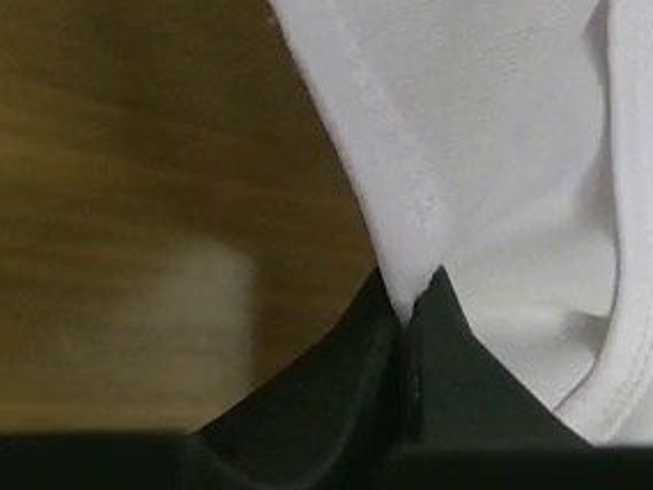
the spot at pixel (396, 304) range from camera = 124 millimetres
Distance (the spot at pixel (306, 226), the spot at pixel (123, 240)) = 36 millimetres
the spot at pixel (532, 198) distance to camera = 190 millimetres
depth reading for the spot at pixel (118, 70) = 160 millimetres
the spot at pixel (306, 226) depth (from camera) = 184 millimetres
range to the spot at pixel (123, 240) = 171 millimetres
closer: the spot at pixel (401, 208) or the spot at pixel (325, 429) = the spot at pixel (325, 429)
